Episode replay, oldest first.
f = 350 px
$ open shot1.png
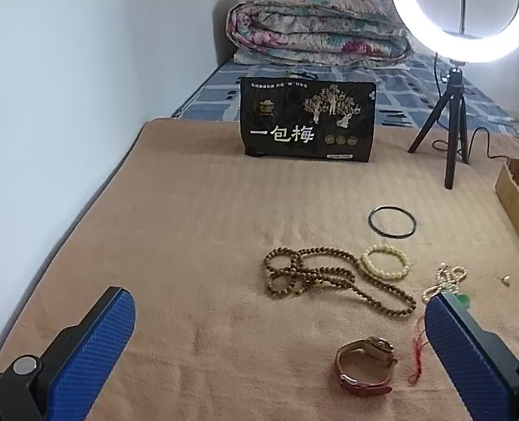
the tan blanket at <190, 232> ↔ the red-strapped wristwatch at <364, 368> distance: 28.4 cm
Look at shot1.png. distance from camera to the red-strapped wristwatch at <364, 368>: 30.1 cm
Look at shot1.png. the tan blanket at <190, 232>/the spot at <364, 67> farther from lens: The spot at <364, 67>
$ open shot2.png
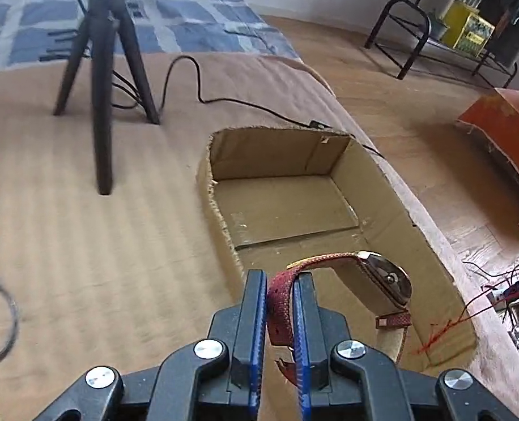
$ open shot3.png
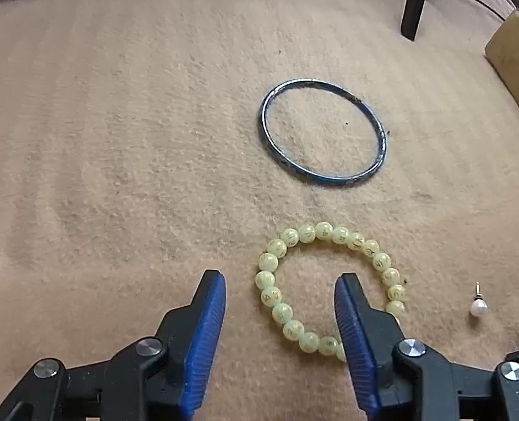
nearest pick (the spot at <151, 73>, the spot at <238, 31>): The spot at <151, 73>
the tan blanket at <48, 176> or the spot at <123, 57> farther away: The spot at <123, 57>
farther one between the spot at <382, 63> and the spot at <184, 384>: The spot at <382, 63>
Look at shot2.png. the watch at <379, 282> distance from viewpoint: 12.8 cm
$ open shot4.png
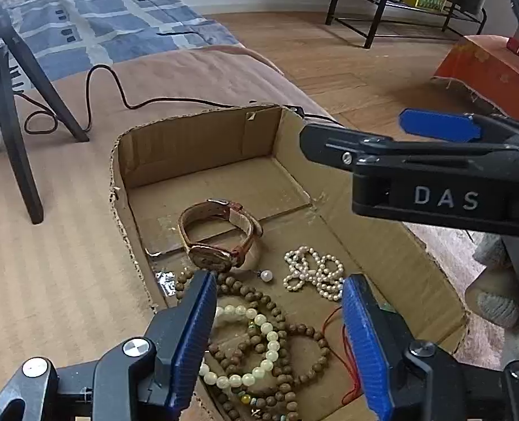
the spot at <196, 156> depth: 31.6 cm
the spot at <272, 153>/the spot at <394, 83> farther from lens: The spot at <394, 83>
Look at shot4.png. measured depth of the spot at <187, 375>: 7.8 cm
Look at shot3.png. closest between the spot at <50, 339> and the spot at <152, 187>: The spot at <50, 339>
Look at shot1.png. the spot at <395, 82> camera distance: 105.6 cm
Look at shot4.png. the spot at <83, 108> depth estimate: 37.8 cm
